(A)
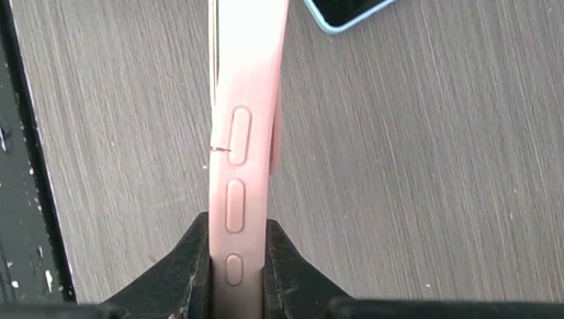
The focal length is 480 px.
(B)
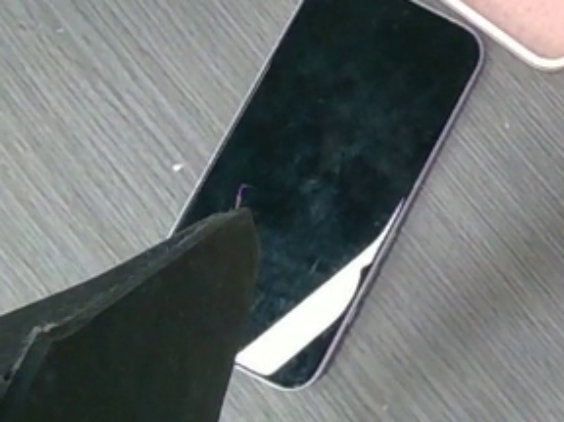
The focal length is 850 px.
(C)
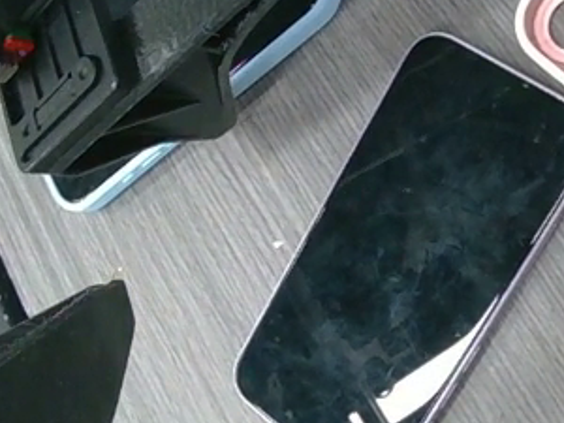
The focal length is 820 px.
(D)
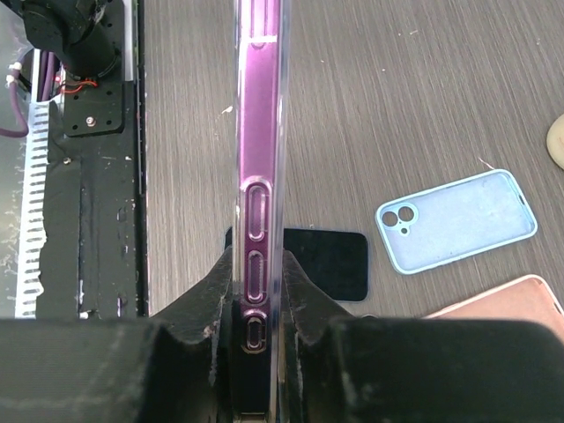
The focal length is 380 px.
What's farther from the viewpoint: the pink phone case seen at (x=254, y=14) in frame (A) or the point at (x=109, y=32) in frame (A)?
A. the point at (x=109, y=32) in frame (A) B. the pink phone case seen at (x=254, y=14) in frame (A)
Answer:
A
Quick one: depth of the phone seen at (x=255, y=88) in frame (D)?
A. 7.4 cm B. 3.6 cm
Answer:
A
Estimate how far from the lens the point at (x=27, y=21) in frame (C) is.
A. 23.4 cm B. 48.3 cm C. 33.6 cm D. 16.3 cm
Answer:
A
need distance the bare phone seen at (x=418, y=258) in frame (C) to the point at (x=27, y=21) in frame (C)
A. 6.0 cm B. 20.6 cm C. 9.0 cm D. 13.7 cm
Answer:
D
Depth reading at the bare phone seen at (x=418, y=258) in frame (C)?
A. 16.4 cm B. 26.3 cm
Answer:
B
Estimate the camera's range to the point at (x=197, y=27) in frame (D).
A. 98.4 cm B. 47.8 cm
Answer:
B
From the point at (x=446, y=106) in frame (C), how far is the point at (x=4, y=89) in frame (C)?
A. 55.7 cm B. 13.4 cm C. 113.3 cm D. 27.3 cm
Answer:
B
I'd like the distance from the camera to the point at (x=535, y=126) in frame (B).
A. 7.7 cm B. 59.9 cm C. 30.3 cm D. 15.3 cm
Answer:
C
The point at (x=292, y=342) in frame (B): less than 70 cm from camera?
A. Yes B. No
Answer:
A
